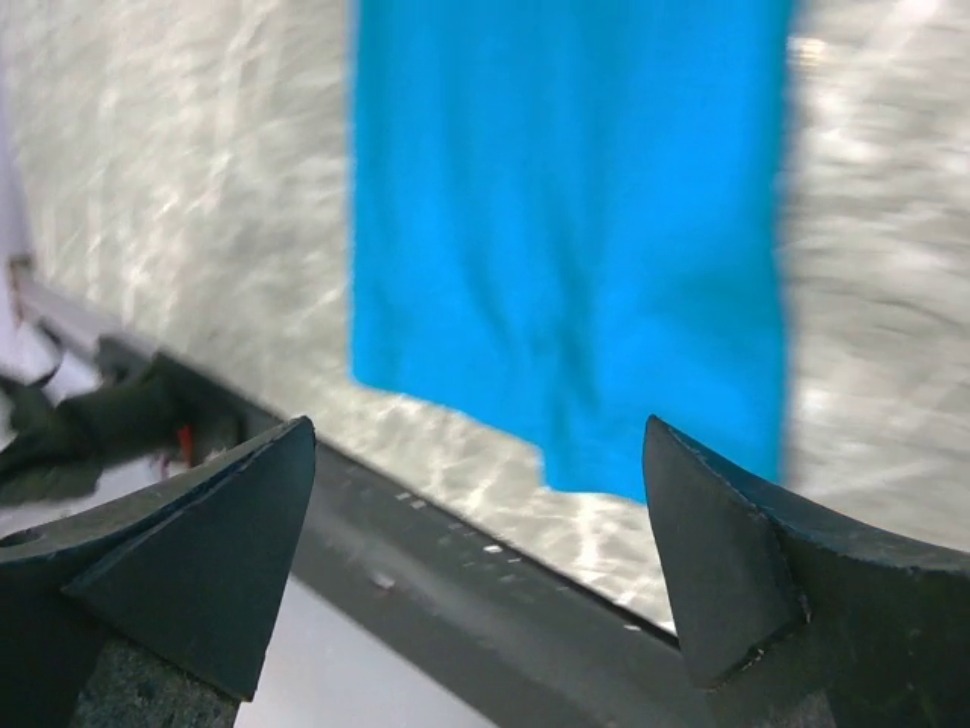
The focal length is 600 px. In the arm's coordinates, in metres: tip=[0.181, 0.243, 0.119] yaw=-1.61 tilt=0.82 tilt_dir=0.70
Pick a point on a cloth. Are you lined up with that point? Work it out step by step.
Cloth: pixel (567, 160)
Going straight down, the gripper lands at: (647, 341)
Offset right in the image ≈ -0.038 m
Offset up in the image ≈ 0.068 m
Image right, in the arm's axes = (cos(yaw), sin(yaw)) = (cos(-1.61), sin(-1.61)) = (-0.039, -0.999)
Image up, in the arm's axes = (-sin(yaw), cos(yaw)) = (0.999, -0.039)
Move = offset right × image right + offset up × image up = -0.038 × (-0.039, -0.999) + 0.068 × (0.999, -0.039) = (0.069, 0.035) m
Goal = tip + move = (0.181, 0.243) + (0.069, 0.035) = (0.250, 0.278) m
Length of the move = √(0.069² + 0.035²) = 0.077 m
Lined up (within 0.02 m)? 0.077 ≥ 0.02, so no
